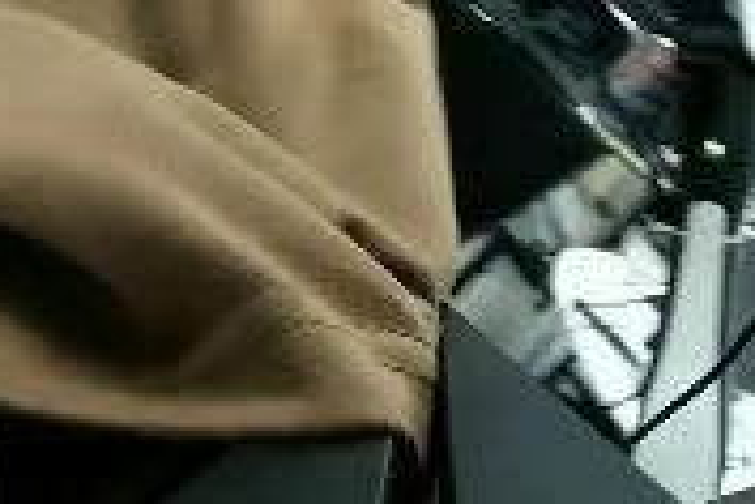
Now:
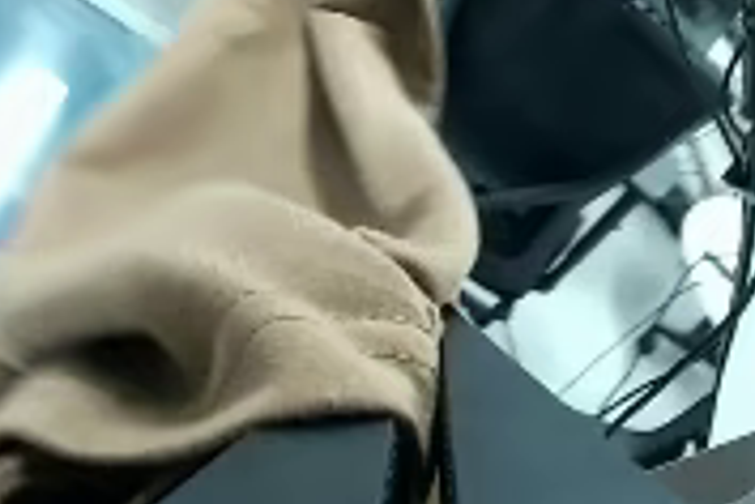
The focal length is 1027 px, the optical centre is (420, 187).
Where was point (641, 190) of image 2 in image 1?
[511, 235]
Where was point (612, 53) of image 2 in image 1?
[495, 98]
